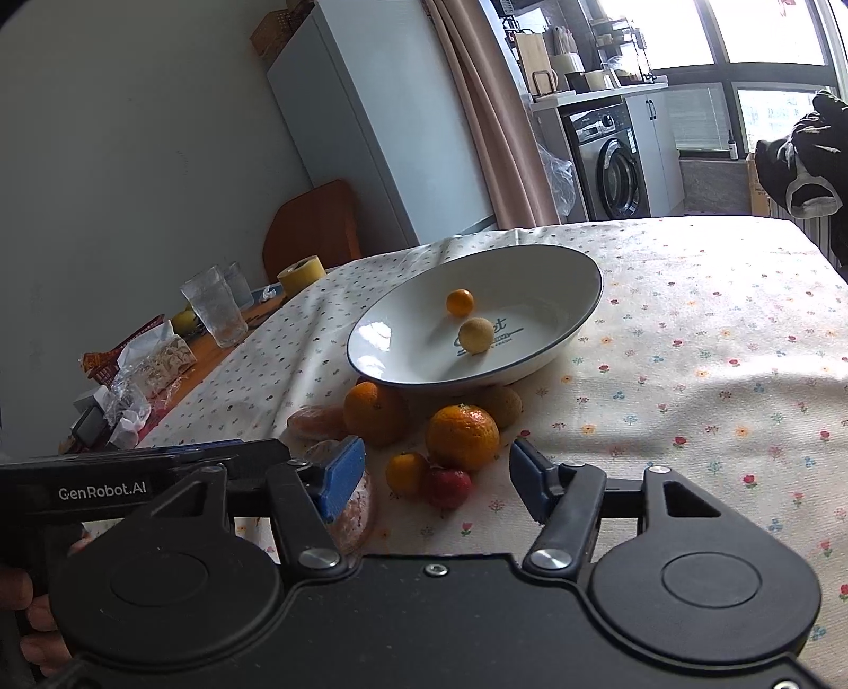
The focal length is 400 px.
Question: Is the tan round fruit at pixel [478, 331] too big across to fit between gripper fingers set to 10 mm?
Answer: Yep

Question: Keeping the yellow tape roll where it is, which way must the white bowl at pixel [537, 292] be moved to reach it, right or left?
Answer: Left

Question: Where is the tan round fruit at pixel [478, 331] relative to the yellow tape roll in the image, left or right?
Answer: Right

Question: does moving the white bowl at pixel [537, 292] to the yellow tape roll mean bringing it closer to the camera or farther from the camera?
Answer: Farther

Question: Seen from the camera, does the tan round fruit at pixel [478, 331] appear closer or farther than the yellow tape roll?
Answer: Closer

